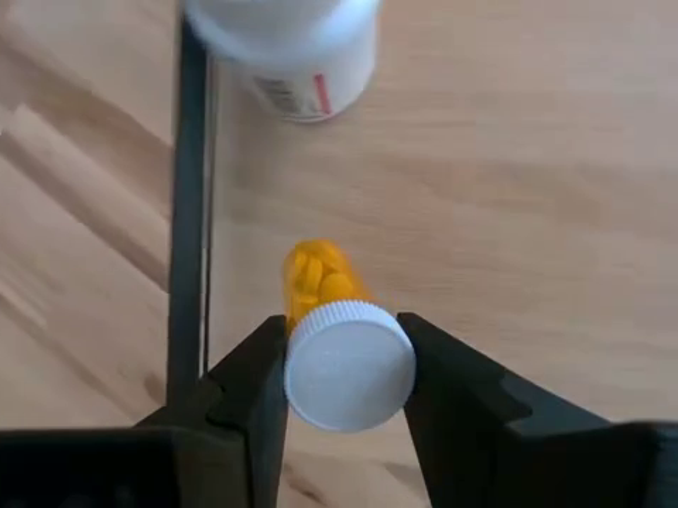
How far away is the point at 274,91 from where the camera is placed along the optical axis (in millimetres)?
128

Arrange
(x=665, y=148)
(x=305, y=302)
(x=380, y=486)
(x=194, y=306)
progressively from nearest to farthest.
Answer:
(x=305, y=302), (x=194, y=306), (x=665, y=148), (x=380, y=486)

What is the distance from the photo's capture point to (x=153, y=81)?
324mm

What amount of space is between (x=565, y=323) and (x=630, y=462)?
0.147m

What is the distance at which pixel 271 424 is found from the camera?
0.246 ft

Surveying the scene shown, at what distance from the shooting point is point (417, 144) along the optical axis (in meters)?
0.172

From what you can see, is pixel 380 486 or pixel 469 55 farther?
pixel 380 486

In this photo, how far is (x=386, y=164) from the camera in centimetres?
17.4

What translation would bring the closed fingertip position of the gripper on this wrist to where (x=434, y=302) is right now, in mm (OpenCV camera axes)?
(34, 0, 67)

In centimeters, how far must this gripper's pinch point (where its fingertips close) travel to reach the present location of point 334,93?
7.8

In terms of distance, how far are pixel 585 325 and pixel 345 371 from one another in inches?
4.96

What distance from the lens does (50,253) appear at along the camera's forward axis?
338 millimetres

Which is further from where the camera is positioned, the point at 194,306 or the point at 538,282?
the point at 538,282

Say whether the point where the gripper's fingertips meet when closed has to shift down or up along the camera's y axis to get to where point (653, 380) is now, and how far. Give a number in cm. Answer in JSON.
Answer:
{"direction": "down", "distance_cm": 2.8}

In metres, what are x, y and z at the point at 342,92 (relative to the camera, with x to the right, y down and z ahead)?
(0.001, -0.053, 0.149)

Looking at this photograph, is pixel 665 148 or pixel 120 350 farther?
pixel 120 350

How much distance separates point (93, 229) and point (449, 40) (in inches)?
11.30

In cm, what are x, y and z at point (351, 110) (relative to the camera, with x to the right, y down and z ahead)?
(0.4, -5.4, 17.3)

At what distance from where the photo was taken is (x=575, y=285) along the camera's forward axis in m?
0.174

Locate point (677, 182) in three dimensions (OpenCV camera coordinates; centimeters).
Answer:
(11.9, -2.5, 16.9)

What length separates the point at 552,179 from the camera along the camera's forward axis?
17.1cm

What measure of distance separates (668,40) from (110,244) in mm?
340

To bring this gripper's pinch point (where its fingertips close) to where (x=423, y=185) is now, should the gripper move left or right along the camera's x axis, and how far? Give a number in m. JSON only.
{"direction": "right", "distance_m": 0.029}

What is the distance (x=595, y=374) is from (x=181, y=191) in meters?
0.163

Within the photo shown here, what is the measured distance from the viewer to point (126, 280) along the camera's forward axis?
13.21 inches

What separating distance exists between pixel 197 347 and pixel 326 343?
0.079m

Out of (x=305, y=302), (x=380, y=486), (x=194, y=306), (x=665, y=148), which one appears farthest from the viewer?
(x=380, y=486)
